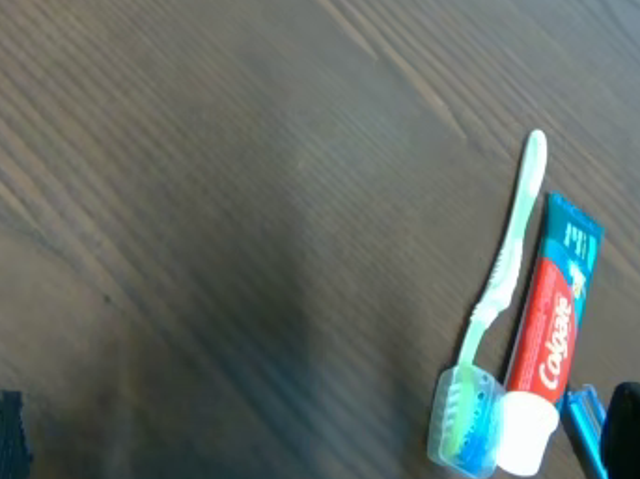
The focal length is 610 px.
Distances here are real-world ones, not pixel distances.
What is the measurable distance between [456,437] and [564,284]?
0.303 feet

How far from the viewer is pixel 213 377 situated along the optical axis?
0.197 m

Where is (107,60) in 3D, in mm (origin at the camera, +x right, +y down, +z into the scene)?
(-83, -70, 230)

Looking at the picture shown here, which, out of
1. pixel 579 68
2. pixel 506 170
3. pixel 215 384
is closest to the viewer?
pixel 215 384

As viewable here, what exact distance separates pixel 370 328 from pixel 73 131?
0.427 ft

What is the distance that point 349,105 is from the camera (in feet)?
0.913

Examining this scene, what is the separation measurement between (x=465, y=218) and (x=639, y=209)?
132 millimetres

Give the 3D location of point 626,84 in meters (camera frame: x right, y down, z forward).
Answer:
(0.205, -0.104, 0.405)

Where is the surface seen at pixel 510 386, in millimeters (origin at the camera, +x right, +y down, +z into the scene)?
(72, 56, 234)

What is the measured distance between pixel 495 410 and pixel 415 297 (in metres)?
0.052

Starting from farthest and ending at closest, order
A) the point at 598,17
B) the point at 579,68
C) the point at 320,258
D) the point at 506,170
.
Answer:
the point at 598,17, the point at 579,68, the point at 506,170, the point at 320,258

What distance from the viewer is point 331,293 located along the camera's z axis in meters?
0.230

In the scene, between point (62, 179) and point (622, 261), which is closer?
point (62, 179)

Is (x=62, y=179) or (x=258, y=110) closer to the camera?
(x=62, y=179)

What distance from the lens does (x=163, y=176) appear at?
21.9 cm

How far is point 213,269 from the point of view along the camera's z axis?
21.2 cm

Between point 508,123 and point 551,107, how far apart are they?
0.044 meters

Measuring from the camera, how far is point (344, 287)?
0.768ft

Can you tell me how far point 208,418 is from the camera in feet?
0.625

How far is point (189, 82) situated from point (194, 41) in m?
0.023

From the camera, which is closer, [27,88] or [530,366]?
[27,88]

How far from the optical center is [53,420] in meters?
0.171

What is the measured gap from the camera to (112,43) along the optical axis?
23.5cm
